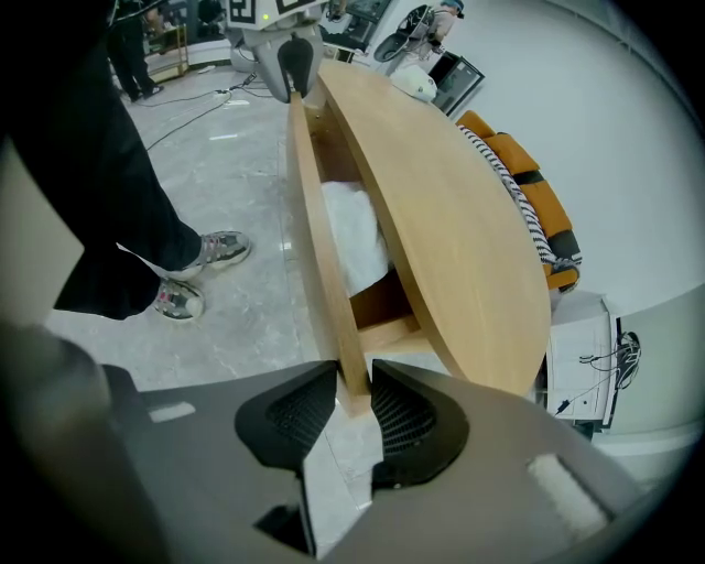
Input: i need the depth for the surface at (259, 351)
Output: 0.405 metres.
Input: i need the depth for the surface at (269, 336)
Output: 0.427 metres.
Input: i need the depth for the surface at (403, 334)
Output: 0.130 metres.
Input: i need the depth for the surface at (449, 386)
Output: 0.066 metres.
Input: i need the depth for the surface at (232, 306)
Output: 0.412 metres.
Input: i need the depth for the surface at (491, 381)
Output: 0.109 metres.
